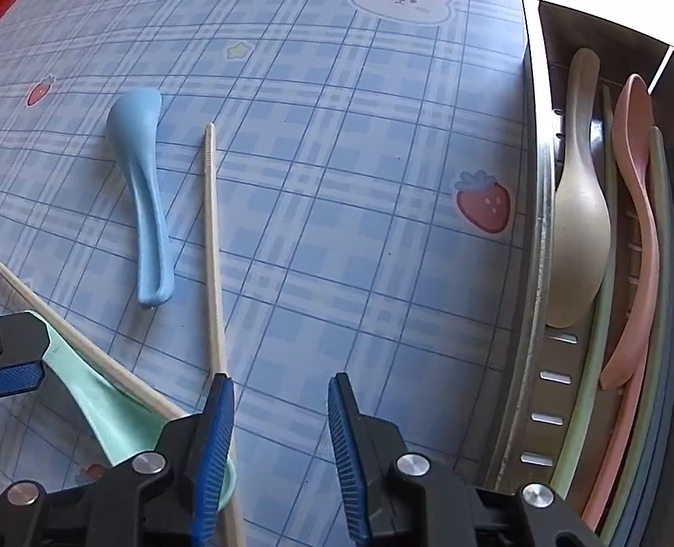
Find the real distance, not the image one, between pixel x=525, y=122 and pixel x=333, y=218. In millimeters, please. Just the number.
Answer:
108
Find the real distance, not the image one, between pixel x=474, y=302 and pixel x=41, y=293. In millimeters, please. Just the number.
Answer:
212
Find the real distance, not the image one, between pixel x=62, y=431 and pixel x=163, y=77. In millimeters, please. Just the number.
Answer:
212
Checking: how far is pixel x=333, y=218 from my camera right now in millimeters? Just the number.
Answer:
179
Check which of pixel x=163, y=77 and pixel x=41, y=293 is farther from the camera.
Answer:
pixel x=163, y=77
How far into the scene is pixel x=589, y=130, counting from the camera in millimeters? Just the number.
Answer:
172
What's the distance from my viewpoint to pixel x=474, y=302 in millimeters? Just the number.
Answer:
160
